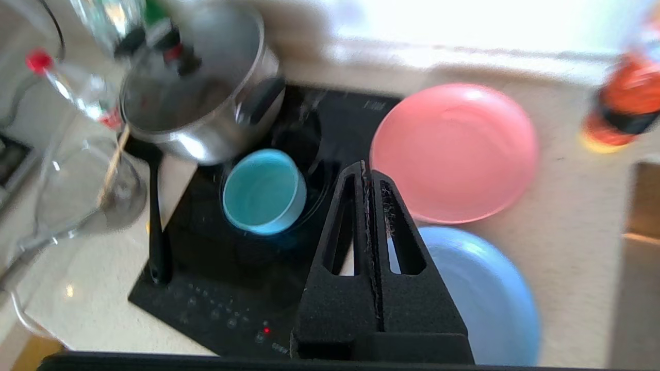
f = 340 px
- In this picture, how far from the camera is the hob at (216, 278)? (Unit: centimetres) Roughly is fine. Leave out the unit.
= 48
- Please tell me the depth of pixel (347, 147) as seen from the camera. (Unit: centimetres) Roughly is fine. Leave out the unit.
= 49
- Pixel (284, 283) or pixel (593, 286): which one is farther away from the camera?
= pixel (284, 283)
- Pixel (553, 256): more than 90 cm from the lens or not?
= no
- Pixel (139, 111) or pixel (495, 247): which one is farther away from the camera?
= pixel (139, 111)
